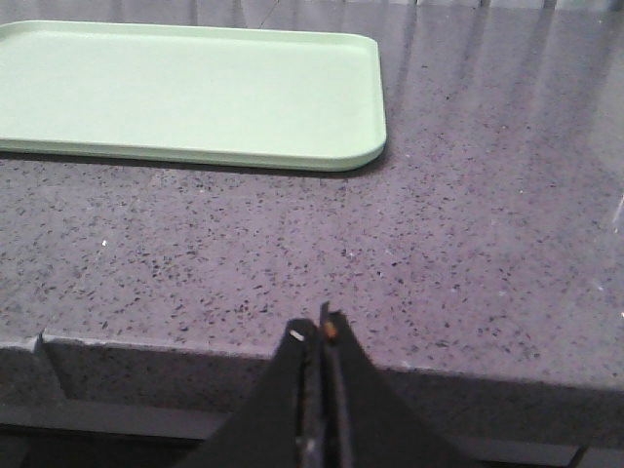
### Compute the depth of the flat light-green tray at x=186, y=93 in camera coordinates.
About 369 millimetres

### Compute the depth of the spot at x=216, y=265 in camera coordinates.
About 214 millimetres

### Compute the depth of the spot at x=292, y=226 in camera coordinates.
About 239 millimetres

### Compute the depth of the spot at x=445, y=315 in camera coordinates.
About 192 millimetres

